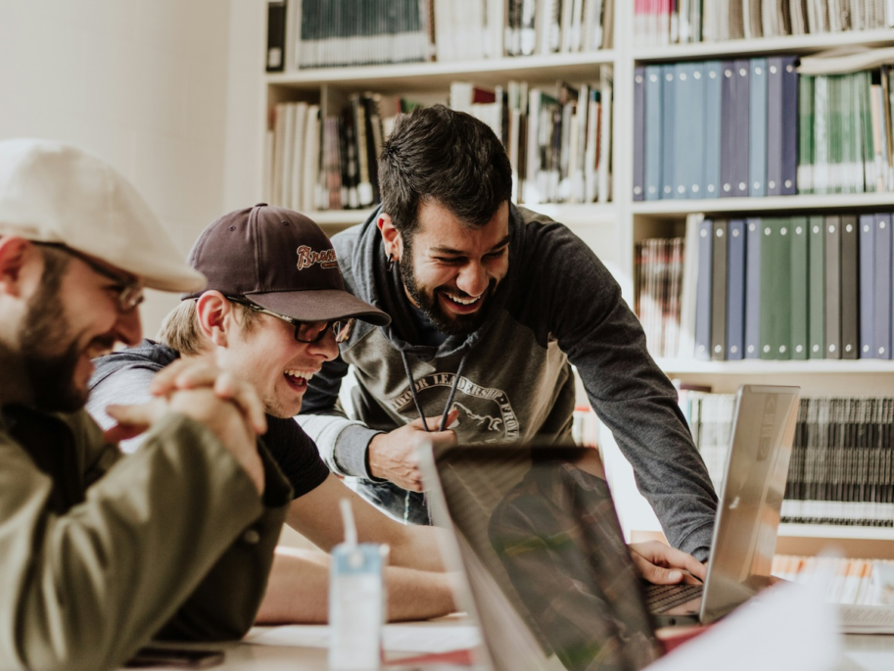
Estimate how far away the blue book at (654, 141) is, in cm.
286.5
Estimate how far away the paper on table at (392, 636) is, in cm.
127.5
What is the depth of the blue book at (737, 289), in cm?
279.7
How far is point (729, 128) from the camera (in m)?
2.818
